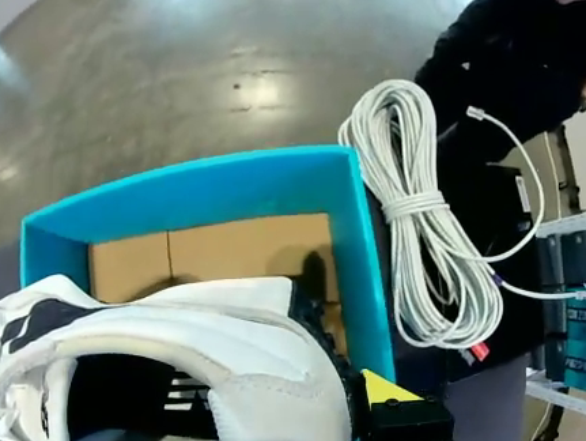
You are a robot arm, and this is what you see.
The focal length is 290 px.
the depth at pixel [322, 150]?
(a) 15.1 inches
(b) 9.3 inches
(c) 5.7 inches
b
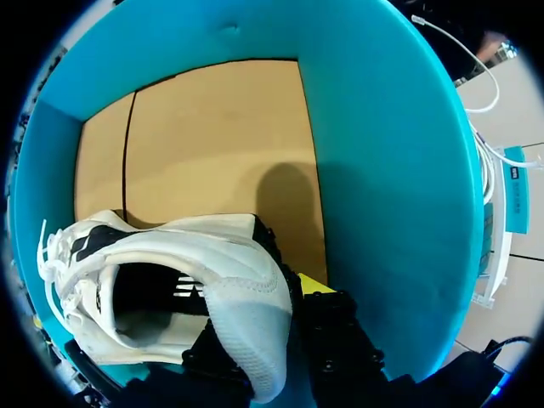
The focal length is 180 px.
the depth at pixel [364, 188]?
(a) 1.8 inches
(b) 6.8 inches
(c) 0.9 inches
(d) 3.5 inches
d
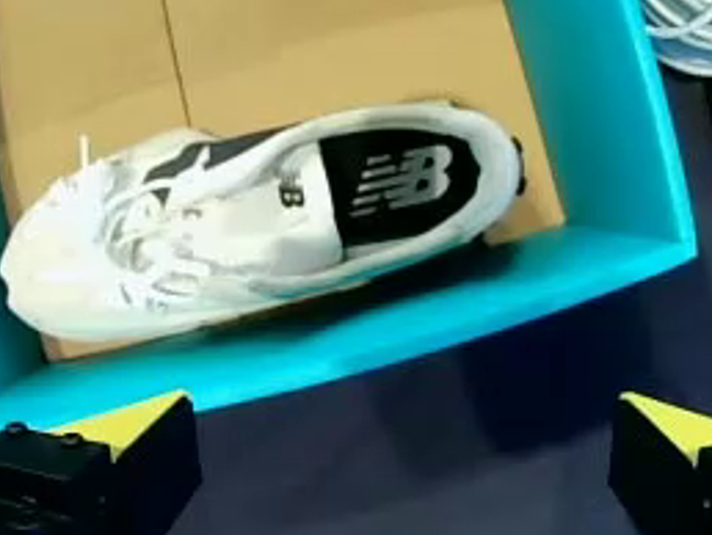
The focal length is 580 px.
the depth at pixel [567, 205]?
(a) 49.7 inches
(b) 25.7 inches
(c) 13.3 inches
c
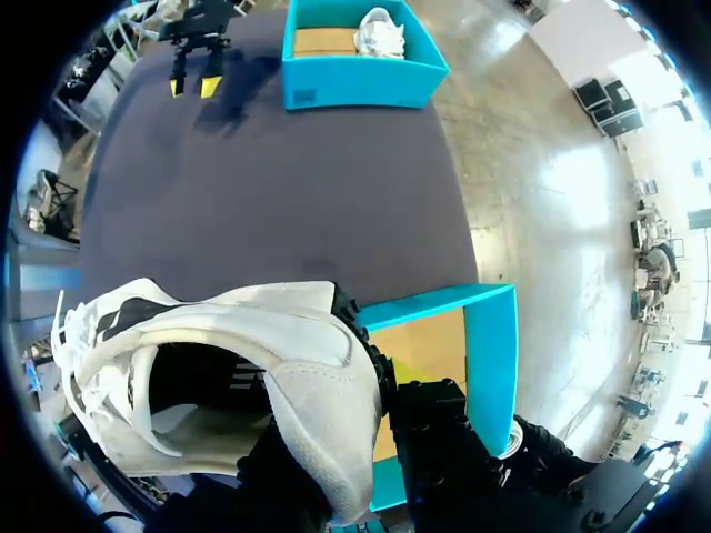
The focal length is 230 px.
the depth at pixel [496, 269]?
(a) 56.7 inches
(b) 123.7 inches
a
